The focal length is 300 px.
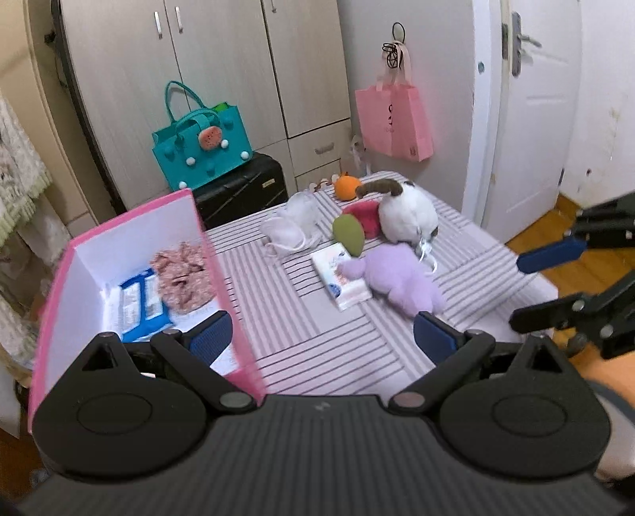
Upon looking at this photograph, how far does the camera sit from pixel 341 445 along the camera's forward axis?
0.043 meters

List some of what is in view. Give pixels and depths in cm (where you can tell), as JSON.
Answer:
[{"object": "open pink box", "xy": [218, 278]}, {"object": "floral cloth", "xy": [185, 278], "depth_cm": 34.4}, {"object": "white mesh pouch", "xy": [294, 226]}, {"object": "striped table", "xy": [318, 349], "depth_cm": 28.7}, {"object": "blue-white packet", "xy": [143, 306], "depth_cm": 32.8}, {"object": "purple plush", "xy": [401, 278], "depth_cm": 29.8}]

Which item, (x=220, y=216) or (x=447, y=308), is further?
(x=220, y=216)

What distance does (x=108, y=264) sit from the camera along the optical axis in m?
0.352

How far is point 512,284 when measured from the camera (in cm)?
31.3

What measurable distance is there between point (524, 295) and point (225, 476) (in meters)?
0.374

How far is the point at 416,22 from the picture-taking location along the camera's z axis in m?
0.739

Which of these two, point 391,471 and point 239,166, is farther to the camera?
point 239,166

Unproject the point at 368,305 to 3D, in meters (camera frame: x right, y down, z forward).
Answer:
(0.054, 0.068, 0.324)

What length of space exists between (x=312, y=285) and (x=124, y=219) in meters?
0.270

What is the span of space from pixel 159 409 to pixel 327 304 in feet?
0.951

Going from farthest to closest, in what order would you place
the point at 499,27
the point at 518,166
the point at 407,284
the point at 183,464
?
the point at 518,166 > the point at 499,27 > the point at 407,284 > the point at 183,464

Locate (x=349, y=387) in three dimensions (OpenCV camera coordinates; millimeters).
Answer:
(27, 133, 252)

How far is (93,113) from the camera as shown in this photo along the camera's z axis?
685 mm

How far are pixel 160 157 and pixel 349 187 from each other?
613mm

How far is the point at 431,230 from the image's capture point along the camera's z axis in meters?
0.366

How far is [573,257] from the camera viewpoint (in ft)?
0.495

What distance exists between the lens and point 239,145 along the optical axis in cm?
90.9
